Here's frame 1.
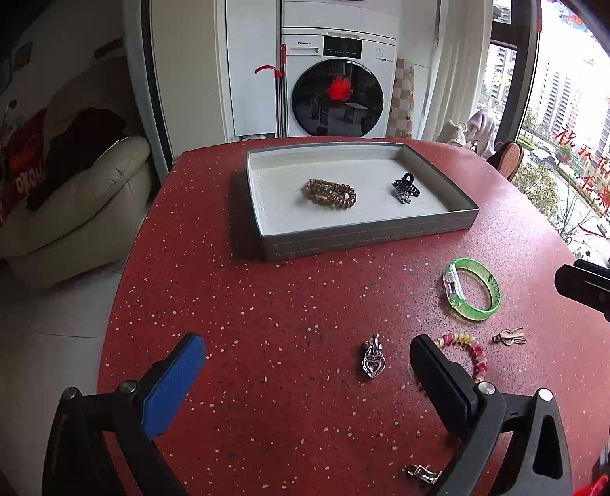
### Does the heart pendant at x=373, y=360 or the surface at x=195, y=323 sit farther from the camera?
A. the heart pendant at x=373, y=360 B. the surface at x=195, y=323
B

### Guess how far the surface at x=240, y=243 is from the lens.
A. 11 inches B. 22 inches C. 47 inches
A

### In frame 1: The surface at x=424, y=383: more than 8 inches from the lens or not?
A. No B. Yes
A

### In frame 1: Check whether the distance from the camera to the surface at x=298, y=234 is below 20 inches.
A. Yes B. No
A

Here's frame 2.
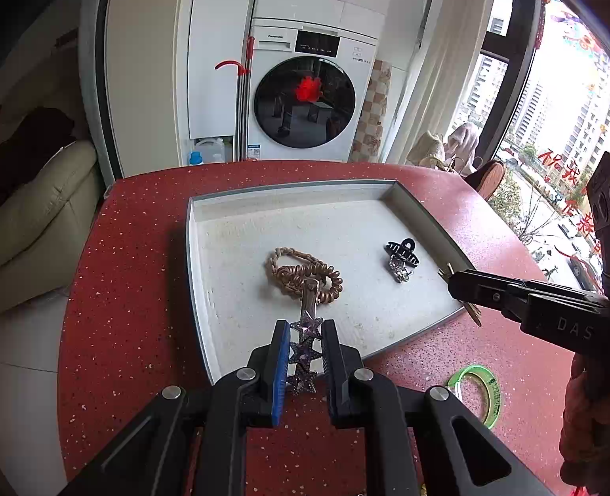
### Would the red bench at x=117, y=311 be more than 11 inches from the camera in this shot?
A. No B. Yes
A

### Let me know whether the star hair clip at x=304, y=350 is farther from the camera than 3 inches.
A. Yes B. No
A

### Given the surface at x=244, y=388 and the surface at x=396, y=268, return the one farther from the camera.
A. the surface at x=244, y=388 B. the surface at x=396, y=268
B

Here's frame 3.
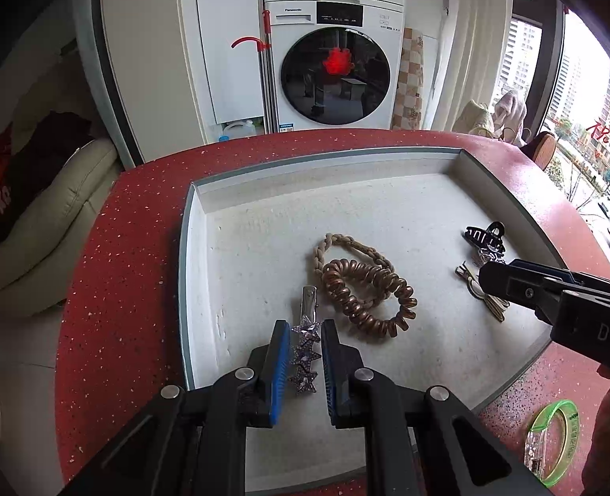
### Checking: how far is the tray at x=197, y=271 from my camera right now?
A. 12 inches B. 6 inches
B

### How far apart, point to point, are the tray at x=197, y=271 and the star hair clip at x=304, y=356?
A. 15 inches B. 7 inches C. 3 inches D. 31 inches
C

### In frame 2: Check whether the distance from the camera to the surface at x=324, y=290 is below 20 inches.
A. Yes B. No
A

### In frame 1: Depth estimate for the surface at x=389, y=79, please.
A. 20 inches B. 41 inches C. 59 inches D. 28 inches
B

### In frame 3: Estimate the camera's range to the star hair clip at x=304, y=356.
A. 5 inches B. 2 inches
A

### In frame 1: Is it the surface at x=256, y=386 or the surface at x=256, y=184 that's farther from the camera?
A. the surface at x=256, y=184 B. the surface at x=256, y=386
A

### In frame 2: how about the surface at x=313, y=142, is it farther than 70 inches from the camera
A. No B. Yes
A

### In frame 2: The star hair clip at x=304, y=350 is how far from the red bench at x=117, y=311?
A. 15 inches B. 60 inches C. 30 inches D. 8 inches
D

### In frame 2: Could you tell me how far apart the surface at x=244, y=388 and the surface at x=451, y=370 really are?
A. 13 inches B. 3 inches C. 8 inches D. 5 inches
C

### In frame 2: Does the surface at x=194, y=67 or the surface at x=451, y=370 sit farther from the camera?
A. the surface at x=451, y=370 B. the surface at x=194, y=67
B

